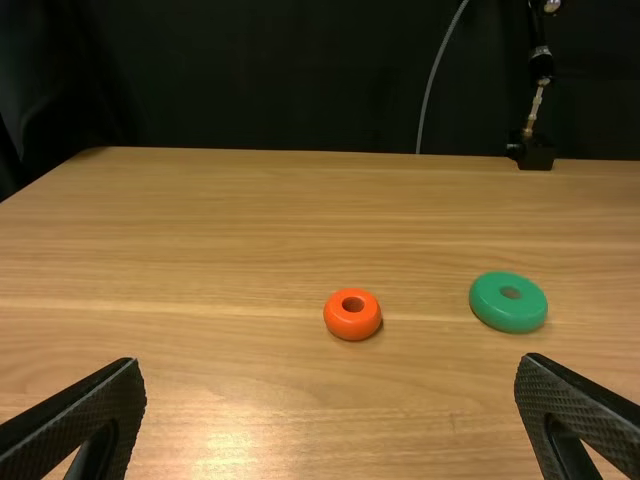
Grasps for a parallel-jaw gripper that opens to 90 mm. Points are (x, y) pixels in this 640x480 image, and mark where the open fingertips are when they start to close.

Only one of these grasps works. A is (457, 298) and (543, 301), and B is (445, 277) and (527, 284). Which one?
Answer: A

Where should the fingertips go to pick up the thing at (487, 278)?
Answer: [[456, 289], [558, 326]]

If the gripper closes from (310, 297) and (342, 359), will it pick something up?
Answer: No

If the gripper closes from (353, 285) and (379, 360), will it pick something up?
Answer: Yes

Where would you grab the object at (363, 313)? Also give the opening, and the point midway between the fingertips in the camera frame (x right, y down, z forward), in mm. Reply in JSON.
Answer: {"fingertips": [[310, 317], [393, 324]], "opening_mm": 63, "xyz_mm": [22, 64, 300]}

